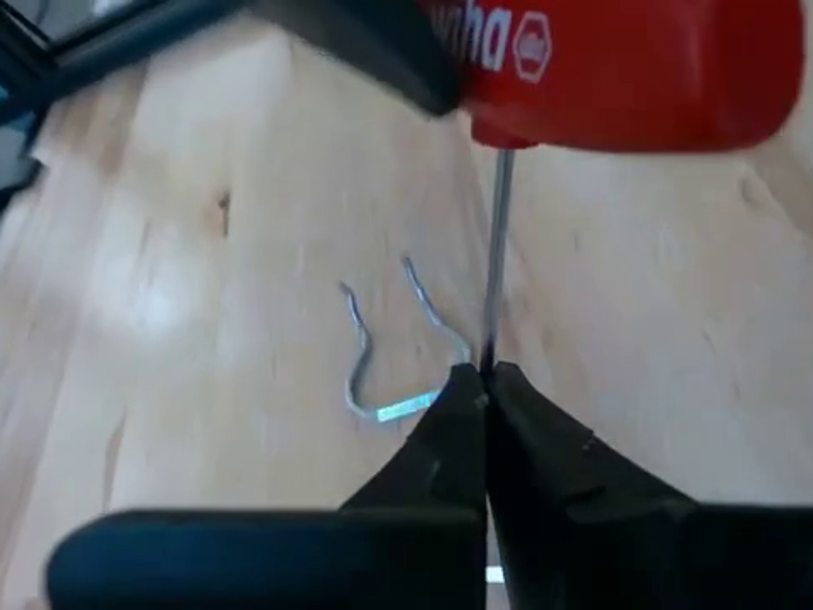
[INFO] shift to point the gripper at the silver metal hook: Left 3 cm and down 5 cm.
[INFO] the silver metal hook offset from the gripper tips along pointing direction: 7 cm.
